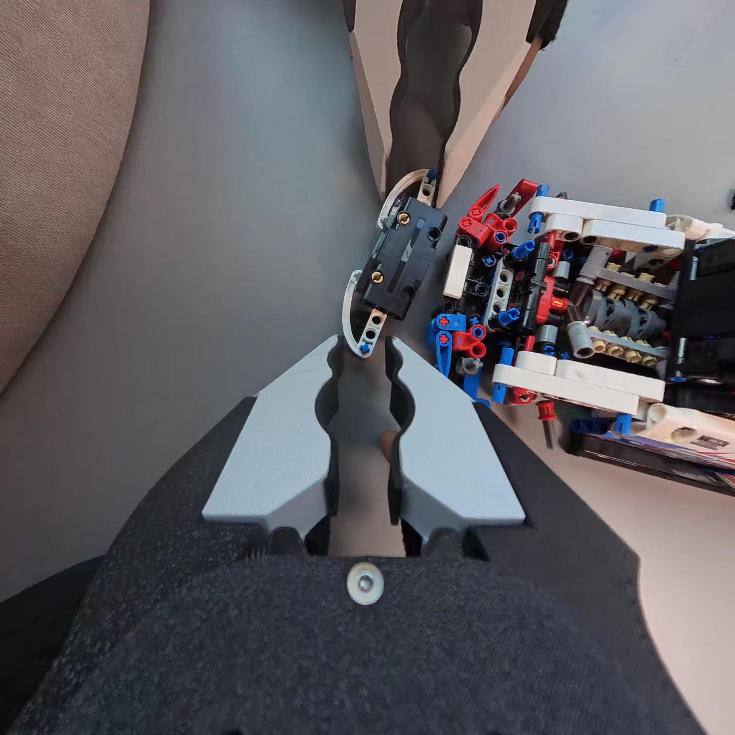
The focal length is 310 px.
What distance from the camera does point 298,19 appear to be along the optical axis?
0.177 metres

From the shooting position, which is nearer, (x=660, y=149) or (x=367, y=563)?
(x=367, y=563)

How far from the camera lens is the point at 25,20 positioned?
0.400ft

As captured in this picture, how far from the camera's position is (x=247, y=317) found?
0.511 ft

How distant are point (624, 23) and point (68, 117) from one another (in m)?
0.322

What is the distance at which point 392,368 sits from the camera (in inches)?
4.83

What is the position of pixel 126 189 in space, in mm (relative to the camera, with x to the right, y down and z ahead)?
(-124, -91, 158)

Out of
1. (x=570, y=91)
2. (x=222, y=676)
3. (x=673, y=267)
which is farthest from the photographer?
(x=570, y=91)

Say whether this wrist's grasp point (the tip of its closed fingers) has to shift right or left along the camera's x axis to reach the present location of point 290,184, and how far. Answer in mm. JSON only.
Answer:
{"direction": "left", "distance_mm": 41}

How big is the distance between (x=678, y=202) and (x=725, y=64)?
0.109 meters

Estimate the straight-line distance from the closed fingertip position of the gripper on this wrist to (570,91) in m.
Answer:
0.201

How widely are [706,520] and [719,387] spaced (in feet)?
0.317

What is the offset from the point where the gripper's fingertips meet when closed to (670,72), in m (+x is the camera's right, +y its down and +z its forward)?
(0.192, -0.173, 0.043)

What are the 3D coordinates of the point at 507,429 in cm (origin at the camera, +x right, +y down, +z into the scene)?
(3.8, 1.7, 8.4)

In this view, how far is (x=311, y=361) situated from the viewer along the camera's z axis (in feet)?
0.368

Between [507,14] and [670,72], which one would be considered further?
[670,72]

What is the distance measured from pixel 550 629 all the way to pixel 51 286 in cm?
21.6

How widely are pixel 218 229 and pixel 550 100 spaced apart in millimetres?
209

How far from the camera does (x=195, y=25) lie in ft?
0.562

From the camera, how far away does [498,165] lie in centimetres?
17.8

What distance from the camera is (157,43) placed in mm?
168

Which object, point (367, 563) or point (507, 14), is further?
point (507, 14)

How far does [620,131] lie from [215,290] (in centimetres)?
25.5

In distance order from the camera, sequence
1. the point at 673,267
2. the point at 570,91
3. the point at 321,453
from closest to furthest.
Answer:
the point at 321,453
the point at 673,267
the point at 570,91

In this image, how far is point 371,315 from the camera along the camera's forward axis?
14.4 centimetres

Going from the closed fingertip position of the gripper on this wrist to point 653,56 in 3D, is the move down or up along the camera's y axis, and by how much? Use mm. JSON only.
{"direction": "up", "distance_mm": 184}

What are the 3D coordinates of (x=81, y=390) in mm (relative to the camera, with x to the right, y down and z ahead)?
(-134, 11, 145)
